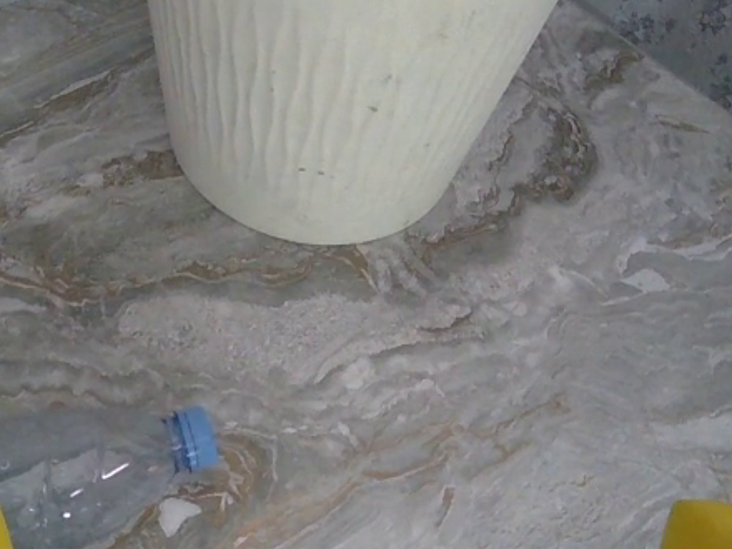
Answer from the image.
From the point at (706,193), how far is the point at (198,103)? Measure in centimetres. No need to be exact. 42
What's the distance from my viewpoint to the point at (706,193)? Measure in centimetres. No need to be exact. 55
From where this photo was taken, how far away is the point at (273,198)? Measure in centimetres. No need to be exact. 40
